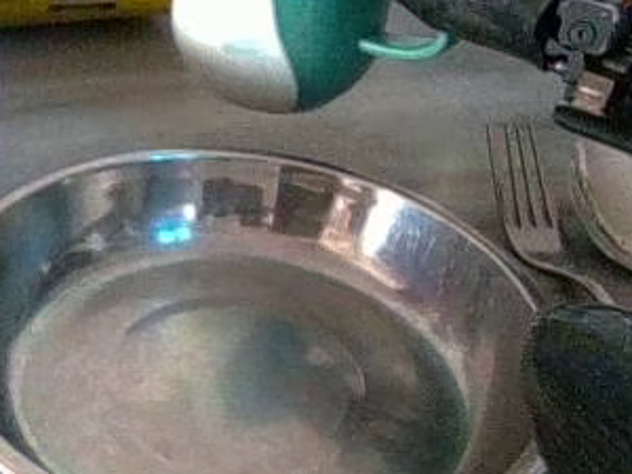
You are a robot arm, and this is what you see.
Query: What margin of depth does the point at (281, 293) have over the point at (1, 456)? Report lengths in millimeters.
Result: 82
Query: which of the point at (567, 340) and the point at (380, 51) does the camera see from farther away
Result: point at (380, 51)
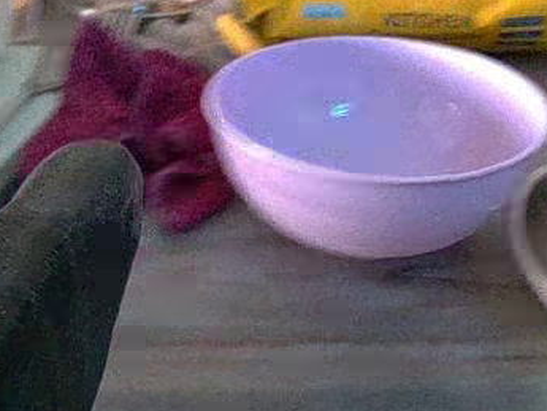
Query: which of the point at (382, 154) and the point at (233, 373) does the camera see from farther away
Result: point at (382, 154)
